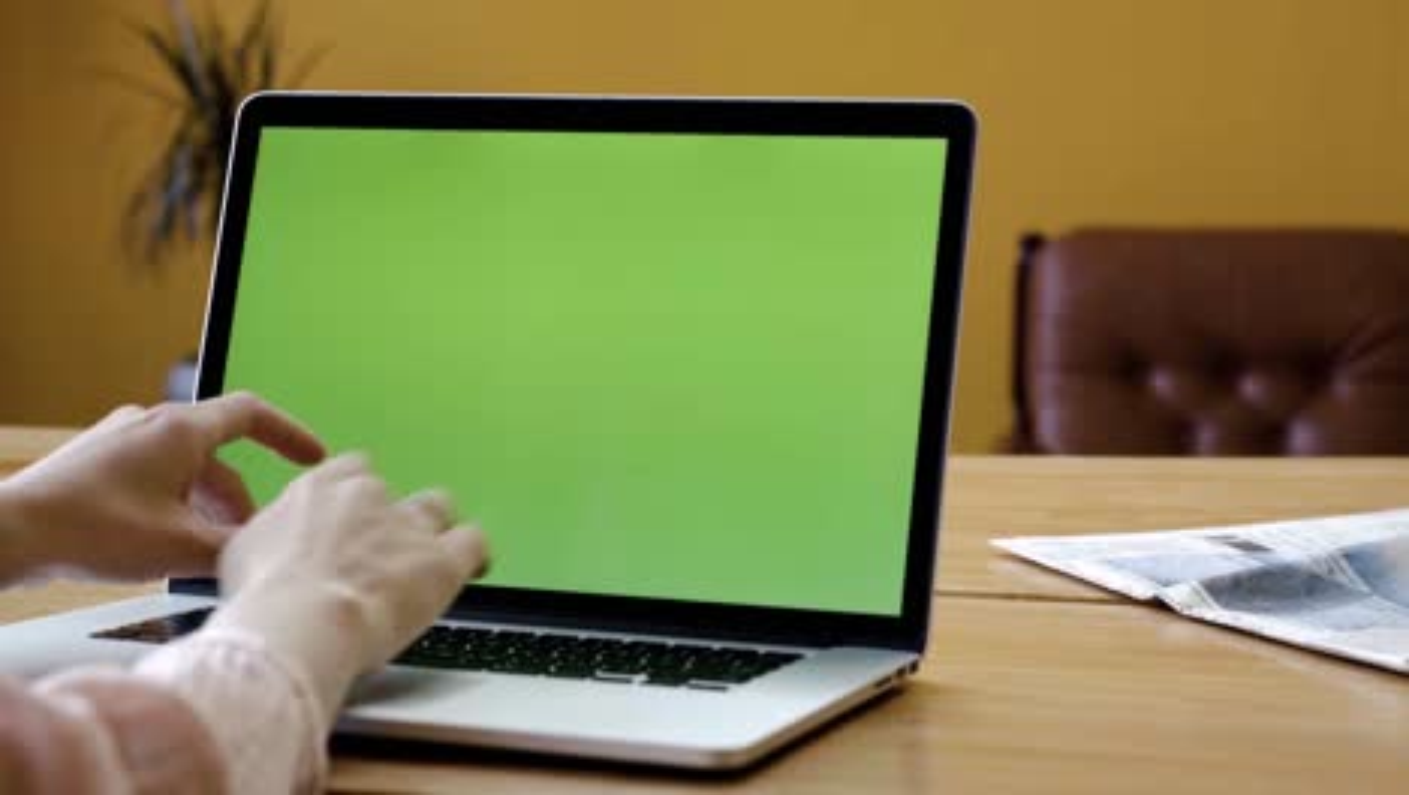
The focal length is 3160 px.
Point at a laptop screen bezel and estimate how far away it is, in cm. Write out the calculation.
Position in the image: (651, 121)
Opposite edges: (242, 121), (940, 459)
Apparent size = √((940 - 242)² + (459 - 121)²) = 776 px
True size ≈ 33.7 cm
Depth = focal length × true size / apparent size = 3160 × 33.7 / 776 = 137.2 cm
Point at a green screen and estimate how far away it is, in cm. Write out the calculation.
Position in the image: (612, 347)
Opposite edges: (245, 269), (919, 414)
Apparent size = √((919 - 245)² + (414 - 269)²) = 689 px
True size ≈ 30.3 cm
Depth = focal length × true size / apparent size = 3160 × 30.3 / 689 = 139.0 cm
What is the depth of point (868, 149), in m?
1.360
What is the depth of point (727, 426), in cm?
136.6
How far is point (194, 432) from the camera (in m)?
1.324
